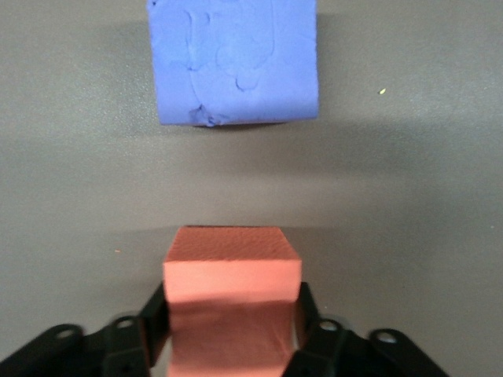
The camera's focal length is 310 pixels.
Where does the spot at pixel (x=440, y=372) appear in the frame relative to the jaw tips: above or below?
Below.
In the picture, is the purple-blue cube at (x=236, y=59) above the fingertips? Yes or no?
Yes.
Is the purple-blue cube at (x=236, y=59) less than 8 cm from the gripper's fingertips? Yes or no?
No.
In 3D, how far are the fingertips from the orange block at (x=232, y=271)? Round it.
4 cm.
